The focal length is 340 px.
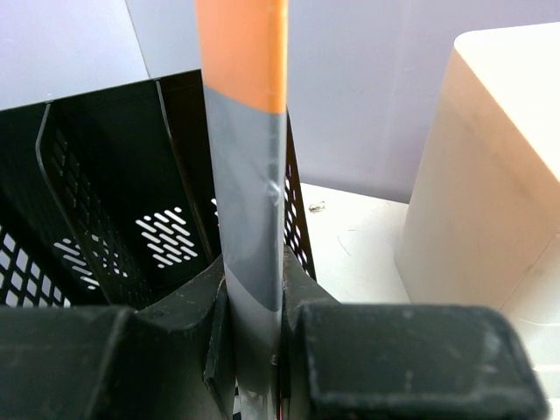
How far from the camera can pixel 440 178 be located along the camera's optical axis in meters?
0.31

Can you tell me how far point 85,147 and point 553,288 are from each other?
350 mm

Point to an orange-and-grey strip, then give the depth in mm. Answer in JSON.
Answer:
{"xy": [243, 131], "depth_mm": 68}

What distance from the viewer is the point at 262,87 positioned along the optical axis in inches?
2.42

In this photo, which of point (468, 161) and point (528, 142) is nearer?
point (528, 142)

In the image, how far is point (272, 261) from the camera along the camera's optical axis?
0.270 ft

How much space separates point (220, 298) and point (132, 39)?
0.53 meters

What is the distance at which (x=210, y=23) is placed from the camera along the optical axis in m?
0.06

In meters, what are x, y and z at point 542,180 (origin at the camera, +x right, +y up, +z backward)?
(0.153, 0.019, -0.193)

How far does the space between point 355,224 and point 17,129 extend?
16.36 inches

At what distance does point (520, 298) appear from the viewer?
22.5cm

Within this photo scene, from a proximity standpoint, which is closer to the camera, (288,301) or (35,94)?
(288,301)

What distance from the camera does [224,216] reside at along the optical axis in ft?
0.27

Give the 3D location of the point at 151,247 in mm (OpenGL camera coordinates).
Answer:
(-134, -37, -378)

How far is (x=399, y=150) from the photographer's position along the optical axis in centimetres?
49.5

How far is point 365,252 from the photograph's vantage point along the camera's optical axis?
47.7 centimetres

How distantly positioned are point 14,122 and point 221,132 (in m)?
0.27

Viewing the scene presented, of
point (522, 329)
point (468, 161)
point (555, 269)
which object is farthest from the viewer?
point (468, 161)
